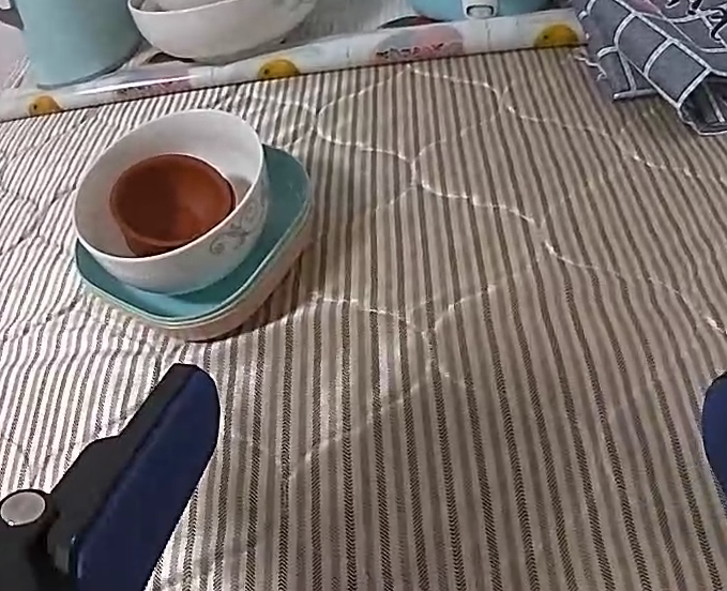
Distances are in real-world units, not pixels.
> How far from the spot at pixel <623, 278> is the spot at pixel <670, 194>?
8.7 centimetres.
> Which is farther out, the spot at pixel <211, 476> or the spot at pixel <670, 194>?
The spot at pixel <670, 194>.
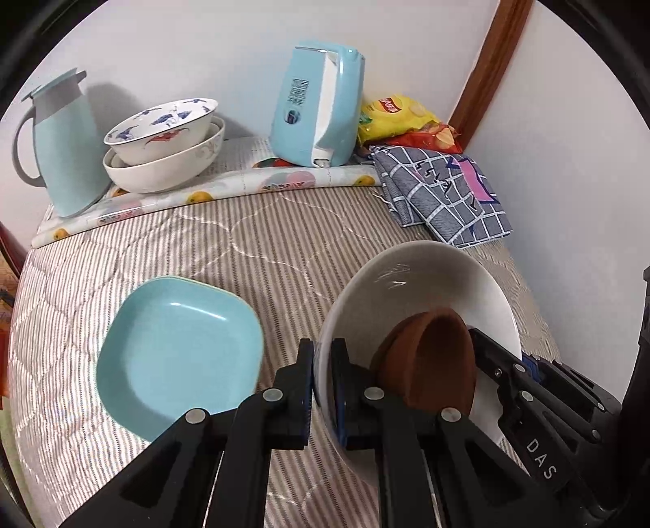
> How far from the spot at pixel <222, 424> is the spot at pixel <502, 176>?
70.5 centimetres.
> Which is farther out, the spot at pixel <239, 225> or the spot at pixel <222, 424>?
The spot at pixel <239, 225>.
